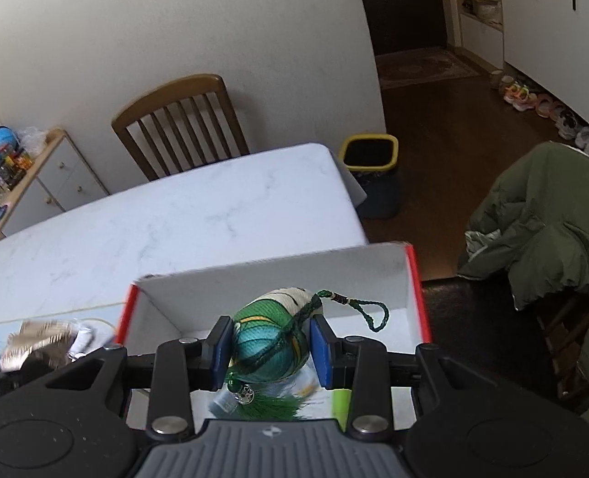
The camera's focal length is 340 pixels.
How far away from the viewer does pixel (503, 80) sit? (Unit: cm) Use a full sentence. The distance from the camera to pixel (503, 80) is 178.6 centimetres.
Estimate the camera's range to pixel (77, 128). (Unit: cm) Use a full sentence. The camera is separated from pixel (77, 128) by 118.3 centimetres.
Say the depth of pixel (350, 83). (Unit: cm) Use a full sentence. Pixel (350, 83) sits 121.6 centimetres from the camera.
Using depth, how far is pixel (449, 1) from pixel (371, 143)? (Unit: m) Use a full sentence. Measured in 3D, the distance from pixel (449, 1) to pixel (371, 143) is 1.968 metres.
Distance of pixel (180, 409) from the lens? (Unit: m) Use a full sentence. Pixel (180, 409) lies at roughly 0.060 metres from the camera.
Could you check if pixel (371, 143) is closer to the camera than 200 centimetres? yes
